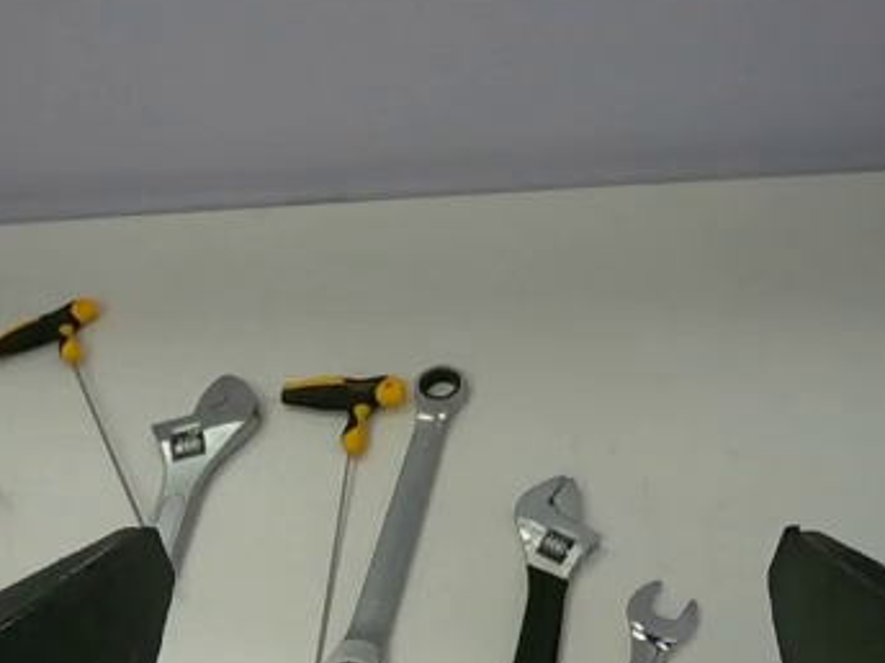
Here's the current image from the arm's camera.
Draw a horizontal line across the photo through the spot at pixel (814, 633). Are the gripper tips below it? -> no
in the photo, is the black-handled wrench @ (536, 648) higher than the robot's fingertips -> no
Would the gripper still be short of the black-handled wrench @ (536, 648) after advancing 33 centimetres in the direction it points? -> no
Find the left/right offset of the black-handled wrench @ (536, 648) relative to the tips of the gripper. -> right: 3.6 centimetres
